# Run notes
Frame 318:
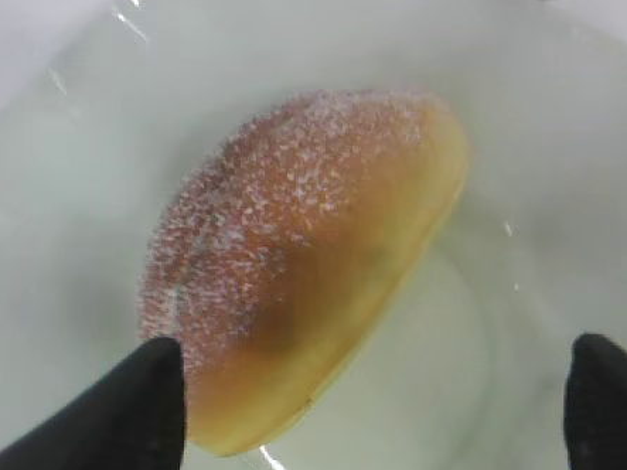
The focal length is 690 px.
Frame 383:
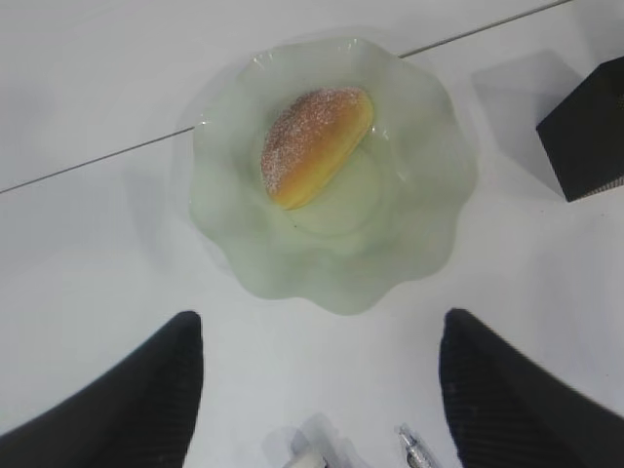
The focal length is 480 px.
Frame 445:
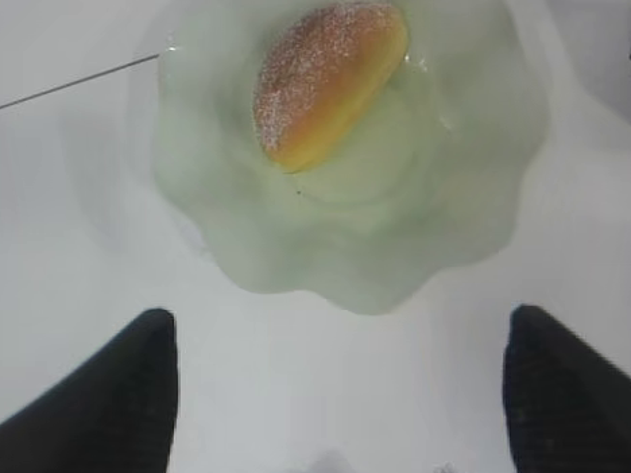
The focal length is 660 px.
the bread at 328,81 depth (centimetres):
35.5
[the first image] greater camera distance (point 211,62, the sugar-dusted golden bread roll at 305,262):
point 211,62
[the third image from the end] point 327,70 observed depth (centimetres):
20.2
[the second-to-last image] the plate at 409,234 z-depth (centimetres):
38.7
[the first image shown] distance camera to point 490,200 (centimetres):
21.6
